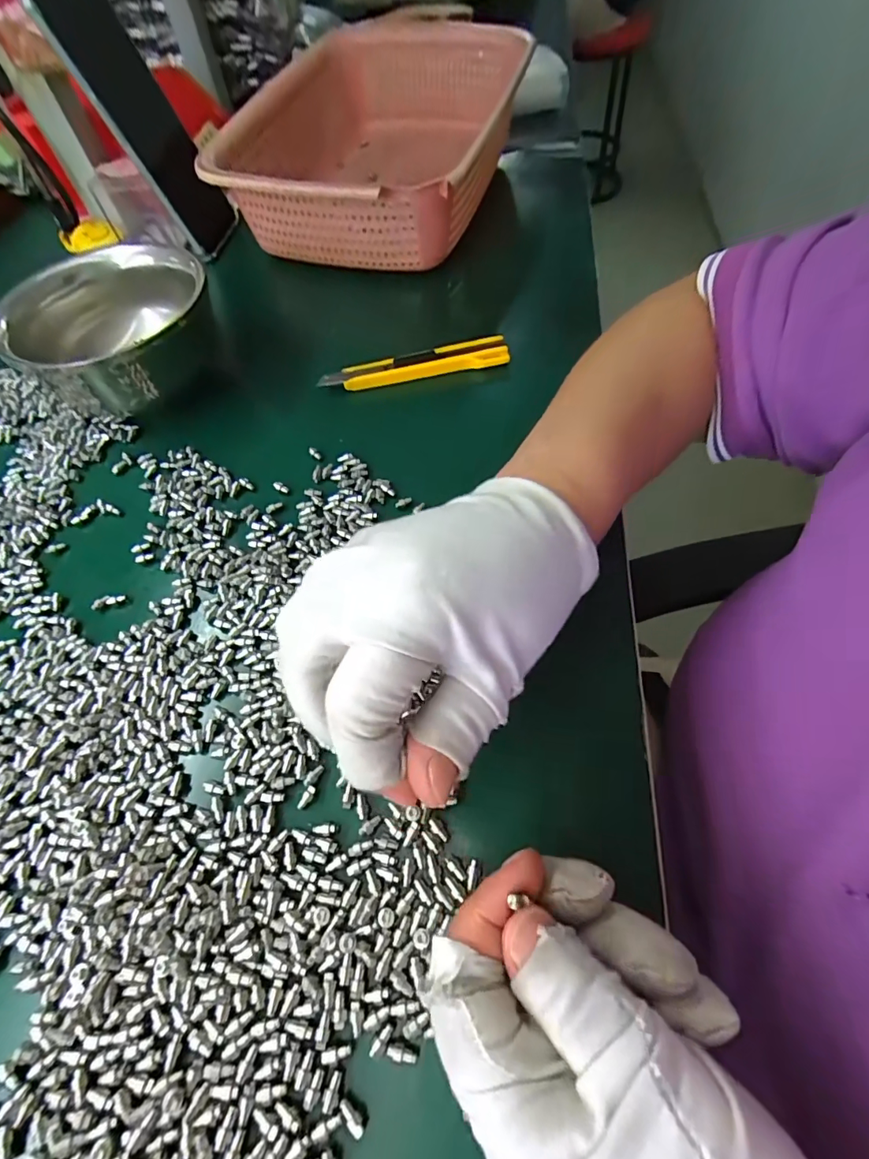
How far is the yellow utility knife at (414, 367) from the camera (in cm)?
33.2
